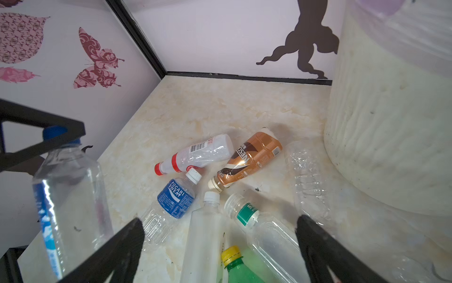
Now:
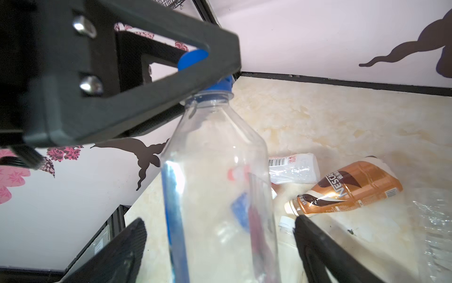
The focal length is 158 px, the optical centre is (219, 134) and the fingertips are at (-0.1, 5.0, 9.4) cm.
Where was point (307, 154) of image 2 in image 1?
[221, 134]
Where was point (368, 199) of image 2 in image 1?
[263, 159]
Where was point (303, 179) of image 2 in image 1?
[220, 156]
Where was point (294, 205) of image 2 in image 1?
[215, 180]
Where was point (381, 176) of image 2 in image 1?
[269, 141]
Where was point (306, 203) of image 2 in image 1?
[223, 175]
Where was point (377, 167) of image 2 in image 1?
[266, 134]
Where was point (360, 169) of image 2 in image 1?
[257, 138]
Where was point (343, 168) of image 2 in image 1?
[247, 140]
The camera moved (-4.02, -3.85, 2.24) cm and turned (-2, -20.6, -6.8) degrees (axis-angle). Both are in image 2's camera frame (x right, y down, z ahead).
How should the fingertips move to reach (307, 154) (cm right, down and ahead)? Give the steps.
Match in image 1: (221, 134)
Lens distortion: small
Without the rotation = (221, 134) rotated by (2, 20.6, 6.8) degrees = (281, 132)
Disparity in x = 281 - 307 = -26 px
Pixels from centre = 281 - 219 = 62 px
Depth = (focal length · move right - pixels from centre · move ahead) / disparity = (158 · (-4.02) - 62 · 2.24) / (-26) = (-635.16 - 138.88) / (-26) = -774.04 / (-26) = 29.8 cm
Right of the camera ≈ 16.6 cm
Down from the camera ≈ 3.6 cm
From the fingertips = (right, down, depth) - fingertips = (16.6, 3.6, 29.8) - (-0.1, 5.0, 9.4) = (16.7, -1.4, 20.4) cm
Between the fingers? no
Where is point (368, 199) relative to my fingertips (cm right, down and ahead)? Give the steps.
Match in image 1: (263, 159)
Lens distortion: small
Without the rotation = (263, 159) rotated by (2, 20.6, 6.8) degrees = (330, 167)
Disparity in x = 330 - 368 = -38 px
Pixels from centre = 330 - 219 = 111 px
Depth = (focal length · move right - pixels from centre · move ahead) / disparity = (158 · (-4.02) - 111 · 2.24) / (-38) = (-635.16 - 248.64) / (-38) = -883.8 / (-38) = 23.3 cm
Right of the camera ≈ 21.9 cm
Down from the camera ≈ 9.0 cm
From the fingertips = (right, down, depth) - fingertips = (21.9, 9.0, 23.3) - (-0.1, 5.0, 9.4) = (22.0, 4.0, 13.9) cm
Between the fingers? no
